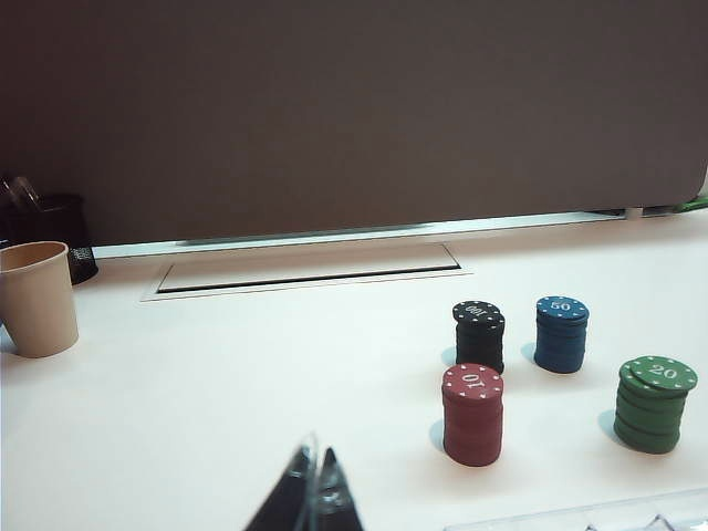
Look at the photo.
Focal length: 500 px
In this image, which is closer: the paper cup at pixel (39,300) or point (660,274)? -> paper cup at pixel (39,300)
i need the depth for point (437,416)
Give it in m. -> 0.375
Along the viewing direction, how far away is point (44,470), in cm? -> 33.6
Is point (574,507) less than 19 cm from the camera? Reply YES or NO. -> NO.
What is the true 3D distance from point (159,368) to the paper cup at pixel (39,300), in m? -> 0.127
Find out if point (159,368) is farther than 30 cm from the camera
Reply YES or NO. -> YES.
